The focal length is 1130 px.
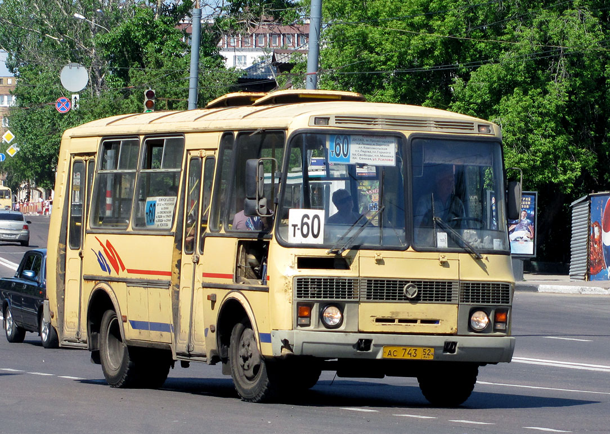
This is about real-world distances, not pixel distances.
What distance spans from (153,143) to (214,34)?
1865 inches

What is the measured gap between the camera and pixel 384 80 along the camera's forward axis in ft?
135

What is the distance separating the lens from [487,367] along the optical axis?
15328 mm

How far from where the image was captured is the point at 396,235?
9547 mm

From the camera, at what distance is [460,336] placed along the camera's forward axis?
31.3 ft

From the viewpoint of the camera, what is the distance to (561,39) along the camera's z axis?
35719mm

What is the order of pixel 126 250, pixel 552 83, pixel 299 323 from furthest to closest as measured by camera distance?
pixel 552 83, pixel 126 250, pixel 299 323

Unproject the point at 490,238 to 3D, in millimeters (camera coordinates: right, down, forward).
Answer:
(1620, 189, 9867)

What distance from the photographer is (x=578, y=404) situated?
1063 centimetres

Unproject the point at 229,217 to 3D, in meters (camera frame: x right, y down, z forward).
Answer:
(-0.68, 0.00, 10.23)

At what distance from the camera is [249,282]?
9844 millimetres

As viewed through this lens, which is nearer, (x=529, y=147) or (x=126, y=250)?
(x=126, y=250)

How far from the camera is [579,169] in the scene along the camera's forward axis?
36.8m

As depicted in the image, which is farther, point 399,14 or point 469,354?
point 399,14

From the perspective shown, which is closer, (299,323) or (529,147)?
(299,323)

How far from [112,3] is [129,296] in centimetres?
5241

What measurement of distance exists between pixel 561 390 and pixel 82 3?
56.3 meters

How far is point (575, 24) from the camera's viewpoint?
3550 cm

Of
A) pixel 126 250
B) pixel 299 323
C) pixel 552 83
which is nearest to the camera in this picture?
pixel 299 323

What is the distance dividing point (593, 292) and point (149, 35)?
31.6 metres

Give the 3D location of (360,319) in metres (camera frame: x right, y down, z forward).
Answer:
(0.46, 0.85, 9.34)

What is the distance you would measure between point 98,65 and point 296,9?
65.0 ft

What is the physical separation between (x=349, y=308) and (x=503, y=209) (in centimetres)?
181
